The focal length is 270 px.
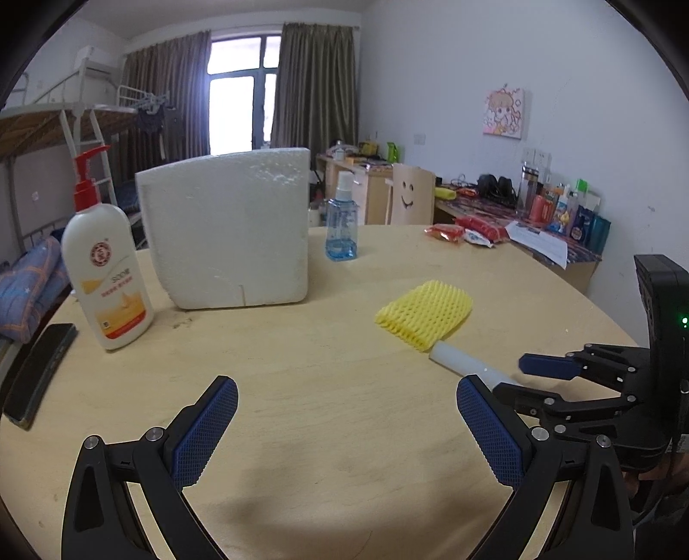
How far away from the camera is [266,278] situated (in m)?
0.259

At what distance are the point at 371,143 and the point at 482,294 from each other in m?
2.726

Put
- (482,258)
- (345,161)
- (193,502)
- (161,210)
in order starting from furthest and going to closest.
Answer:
(345,161) → (482,258) → (161,210) → (193,502)

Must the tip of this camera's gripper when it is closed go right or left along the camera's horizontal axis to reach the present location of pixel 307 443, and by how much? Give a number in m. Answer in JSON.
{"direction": "left", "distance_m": 0.025}

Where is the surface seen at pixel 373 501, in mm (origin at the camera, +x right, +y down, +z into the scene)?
(16, 118, 122)

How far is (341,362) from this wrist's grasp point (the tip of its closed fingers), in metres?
0.091

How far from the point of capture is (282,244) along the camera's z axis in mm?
243

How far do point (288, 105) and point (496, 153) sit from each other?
2703 millimetres

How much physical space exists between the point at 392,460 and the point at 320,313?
166 mm

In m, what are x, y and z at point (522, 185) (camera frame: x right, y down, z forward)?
(0.722, -0.470, 0.832)

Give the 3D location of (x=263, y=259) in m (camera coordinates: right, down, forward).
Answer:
(-0.081, -0.039, 0.247)

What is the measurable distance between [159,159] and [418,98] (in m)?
3.102

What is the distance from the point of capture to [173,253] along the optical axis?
0.720 feet

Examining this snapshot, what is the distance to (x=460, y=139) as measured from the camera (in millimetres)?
1331

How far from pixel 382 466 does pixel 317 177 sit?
9.736 ft

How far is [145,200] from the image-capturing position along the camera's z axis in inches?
7.18

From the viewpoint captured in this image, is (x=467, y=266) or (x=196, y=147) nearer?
(x=467, y=266)

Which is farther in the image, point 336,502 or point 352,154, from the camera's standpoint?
point 352,154

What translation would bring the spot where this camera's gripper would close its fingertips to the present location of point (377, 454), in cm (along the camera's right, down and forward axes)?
(2.0, 6.5, 2.0)

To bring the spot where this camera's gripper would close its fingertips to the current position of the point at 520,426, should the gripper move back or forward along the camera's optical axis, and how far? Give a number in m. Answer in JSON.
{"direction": "back", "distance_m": 0.066}

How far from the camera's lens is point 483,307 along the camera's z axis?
0.302 meters

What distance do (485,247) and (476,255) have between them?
70 millimetres

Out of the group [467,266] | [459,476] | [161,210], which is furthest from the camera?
[467,266]

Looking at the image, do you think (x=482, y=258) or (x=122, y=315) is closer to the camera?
(x=122, y=315)

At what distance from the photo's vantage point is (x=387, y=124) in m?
2.225

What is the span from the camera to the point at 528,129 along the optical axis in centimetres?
84.3

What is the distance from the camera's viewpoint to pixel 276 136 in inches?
110.44
